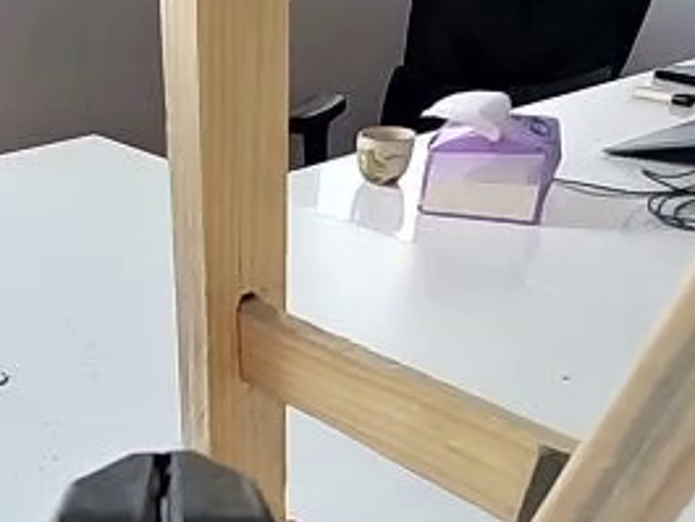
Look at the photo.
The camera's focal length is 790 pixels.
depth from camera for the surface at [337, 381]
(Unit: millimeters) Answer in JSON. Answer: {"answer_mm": 218}
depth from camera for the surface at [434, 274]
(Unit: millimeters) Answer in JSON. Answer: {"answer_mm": 631}
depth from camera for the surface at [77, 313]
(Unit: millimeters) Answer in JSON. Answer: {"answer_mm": 535}
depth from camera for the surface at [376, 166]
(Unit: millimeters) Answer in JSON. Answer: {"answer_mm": 820}
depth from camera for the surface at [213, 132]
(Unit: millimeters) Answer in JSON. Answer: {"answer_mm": 215}
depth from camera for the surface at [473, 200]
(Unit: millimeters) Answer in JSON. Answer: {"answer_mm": 747}
